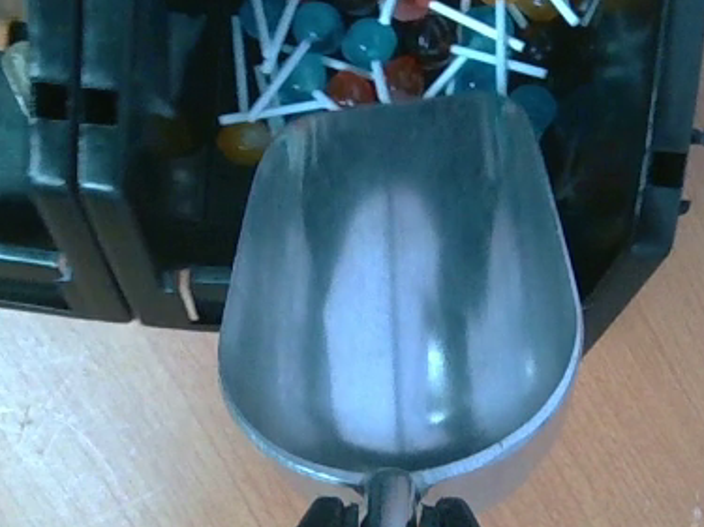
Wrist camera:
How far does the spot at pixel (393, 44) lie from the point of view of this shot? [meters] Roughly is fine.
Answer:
Looking through the camera, the spot at pixel (393, 44) is about 0.20 meters away.
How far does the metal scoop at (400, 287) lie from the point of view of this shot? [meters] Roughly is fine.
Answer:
Looking through the camera, the metal scoop at (400, 287) is about 0.12 meters away.
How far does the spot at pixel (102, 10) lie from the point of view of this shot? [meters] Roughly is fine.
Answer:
Looking through the camera, the spot at pixel (102, 10) is about 0.14 meters away.
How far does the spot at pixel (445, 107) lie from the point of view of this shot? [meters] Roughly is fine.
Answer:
Looking through the camera, the spot at pixel (445, 107) is about 0.14 meters away.
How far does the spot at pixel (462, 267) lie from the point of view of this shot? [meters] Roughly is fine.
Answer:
Looking through the camera, the spot at pixel (462, 267) is about 0.12 meters away.
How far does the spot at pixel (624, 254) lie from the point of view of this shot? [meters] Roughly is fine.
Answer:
Looking through the camera, the spot at pixel (624, 254) is about 0.15 meters away.
